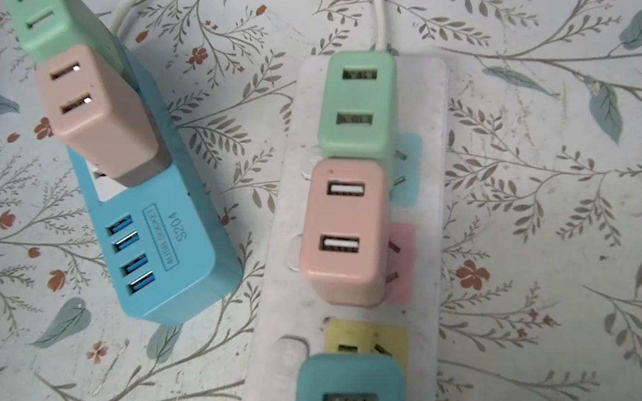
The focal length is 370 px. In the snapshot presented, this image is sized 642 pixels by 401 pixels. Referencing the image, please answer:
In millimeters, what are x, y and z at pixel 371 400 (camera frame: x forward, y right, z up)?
(81, 11, -43)

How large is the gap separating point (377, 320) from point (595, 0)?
0.727 ft

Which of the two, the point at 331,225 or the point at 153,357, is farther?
the point at 153,357

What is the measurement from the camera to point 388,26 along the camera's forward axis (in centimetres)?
24.1

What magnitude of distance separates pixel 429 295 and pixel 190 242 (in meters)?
0.111

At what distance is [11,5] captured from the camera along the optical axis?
0.188 m

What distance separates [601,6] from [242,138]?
22.4cm

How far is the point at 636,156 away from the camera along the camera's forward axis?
18.2 cm

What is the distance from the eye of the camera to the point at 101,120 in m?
0.157

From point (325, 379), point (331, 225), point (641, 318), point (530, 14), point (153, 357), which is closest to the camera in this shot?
point (325, 379)

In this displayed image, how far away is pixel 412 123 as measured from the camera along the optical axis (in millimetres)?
177

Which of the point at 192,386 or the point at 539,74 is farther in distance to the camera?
the point at 539,74

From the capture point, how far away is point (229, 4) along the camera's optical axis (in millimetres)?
273

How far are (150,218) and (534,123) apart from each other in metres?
0.204

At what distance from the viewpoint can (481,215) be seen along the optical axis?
0.613 ft

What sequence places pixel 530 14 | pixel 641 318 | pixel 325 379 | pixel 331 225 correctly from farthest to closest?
1. pixel 530 14
2. pixel 641 318
3. pixel 331 225
4. pixel 325 379

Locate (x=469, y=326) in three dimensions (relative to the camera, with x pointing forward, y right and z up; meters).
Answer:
(0.169, 0.071, -0.057)

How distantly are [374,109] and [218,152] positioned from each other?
4.99 inches

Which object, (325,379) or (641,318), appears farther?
(641,318)

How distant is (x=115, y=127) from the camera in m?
0.162

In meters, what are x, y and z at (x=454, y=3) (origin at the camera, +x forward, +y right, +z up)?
(0.238, 0.084, 0.114)

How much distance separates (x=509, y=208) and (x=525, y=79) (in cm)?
7.5

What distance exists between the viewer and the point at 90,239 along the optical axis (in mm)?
227
